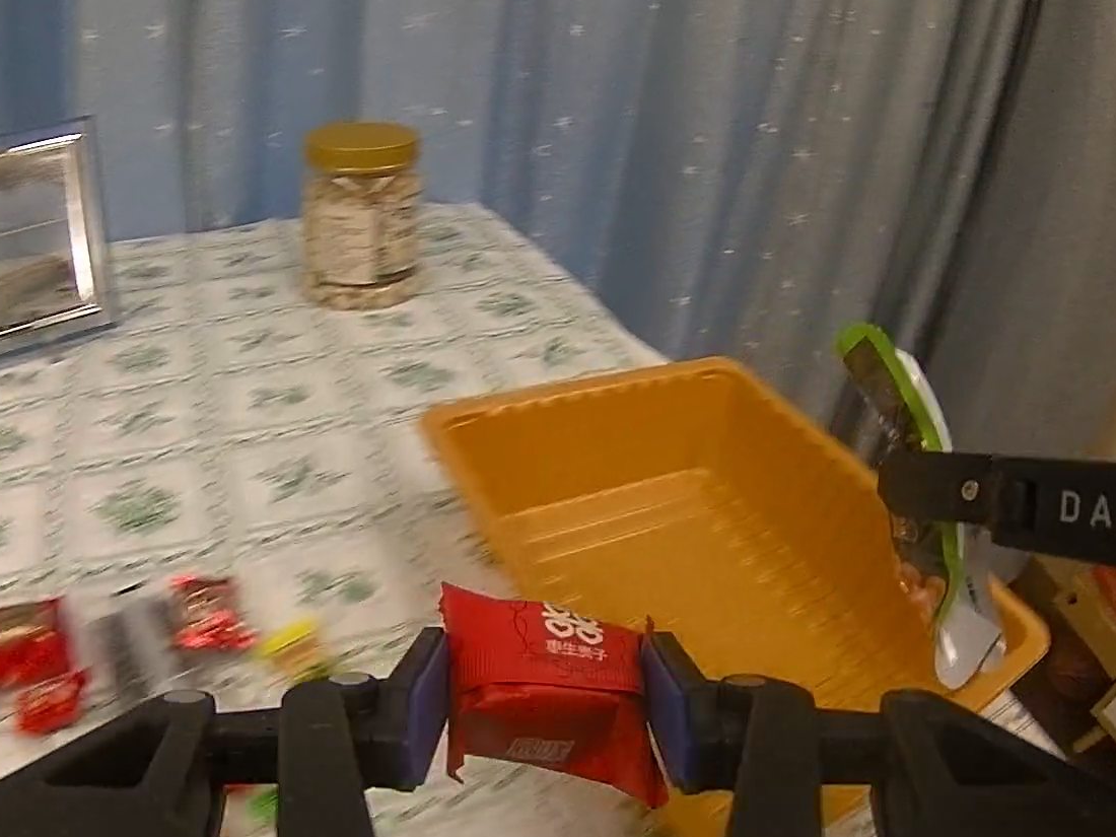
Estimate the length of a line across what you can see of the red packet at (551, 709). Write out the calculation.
Real size ≈ 3.2 cm
Edges: (542, 766), (567, 611)
Apparent size = √((567 - 542)² + (766 - 611)²) = 157 px
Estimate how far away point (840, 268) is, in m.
1.249
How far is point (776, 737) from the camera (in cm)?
8.4
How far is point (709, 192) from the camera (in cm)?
96.7
